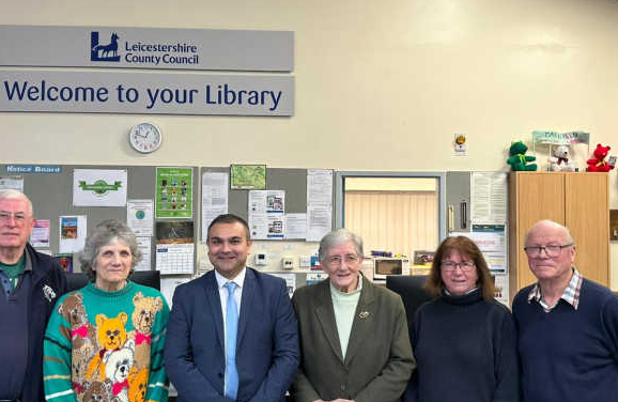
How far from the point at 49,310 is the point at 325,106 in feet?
9.87

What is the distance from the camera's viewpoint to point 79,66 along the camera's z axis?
15.1ft

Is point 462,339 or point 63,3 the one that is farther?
point 63,3

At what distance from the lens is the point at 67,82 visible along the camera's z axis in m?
4.57

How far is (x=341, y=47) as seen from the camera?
4.72m

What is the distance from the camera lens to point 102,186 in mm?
4568

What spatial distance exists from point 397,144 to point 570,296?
2.79 m

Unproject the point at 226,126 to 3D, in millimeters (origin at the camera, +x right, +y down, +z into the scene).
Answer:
(-683, -614, 4661)

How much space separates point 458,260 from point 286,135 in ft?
8.98

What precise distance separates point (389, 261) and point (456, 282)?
279cm

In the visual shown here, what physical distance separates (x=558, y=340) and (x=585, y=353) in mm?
92

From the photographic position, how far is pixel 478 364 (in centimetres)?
210

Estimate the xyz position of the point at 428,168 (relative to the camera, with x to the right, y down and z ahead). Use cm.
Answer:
(100, -27, 476)

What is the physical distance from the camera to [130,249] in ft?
6.99

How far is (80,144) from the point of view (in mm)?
4571

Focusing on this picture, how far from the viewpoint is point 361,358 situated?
2.19m

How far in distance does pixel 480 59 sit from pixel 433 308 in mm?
3157

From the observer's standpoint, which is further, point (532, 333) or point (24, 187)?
point (24, 187)

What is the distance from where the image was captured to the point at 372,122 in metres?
4.74

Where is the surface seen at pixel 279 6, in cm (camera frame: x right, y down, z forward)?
(-25, -163, 471)

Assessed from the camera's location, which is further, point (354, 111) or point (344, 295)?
point (354, 111)
